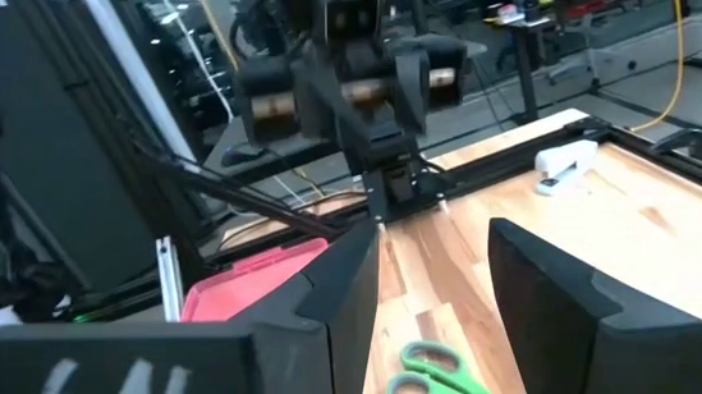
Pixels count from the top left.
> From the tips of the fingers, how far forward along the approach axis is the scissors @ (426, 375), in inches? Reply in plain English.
The along-axis distance from the fingertips to the scissors @ (426, 375) works out to 8.1 inches.
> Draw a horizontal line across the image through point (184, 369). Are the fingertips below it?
No.
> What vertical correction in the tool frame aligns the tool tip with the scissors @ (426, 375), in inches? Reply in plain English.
The up/down offset of the scissors @ (426, 375) from the tool axis, in the gripper's own frame, is 10.9 inches down.
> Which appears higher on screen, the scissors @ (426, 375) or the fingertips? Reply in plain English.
In the image, the fingertips appear higher than the scissors @ (426, 375).
